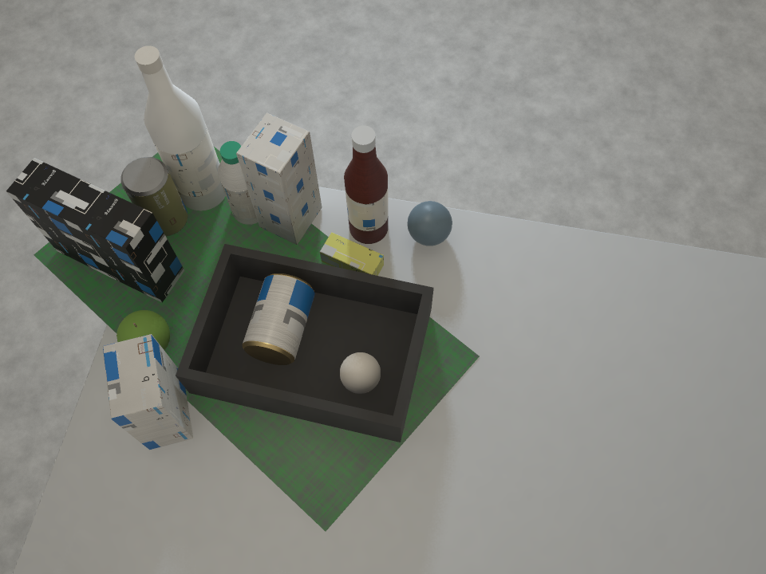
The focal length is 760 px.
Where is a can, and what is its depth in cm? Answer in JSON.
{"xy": [278, 319], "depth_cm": 101.0}
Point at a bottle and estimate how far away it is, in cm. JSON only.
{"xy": [179, 135], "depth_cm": 100.5}
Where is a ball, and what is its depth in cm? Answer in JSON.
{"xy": [360, 372], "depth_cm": 99.6}
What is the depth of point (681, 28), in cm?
238.9
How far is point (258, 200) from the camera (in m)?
1.07
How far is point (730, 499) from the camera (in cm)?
97.8
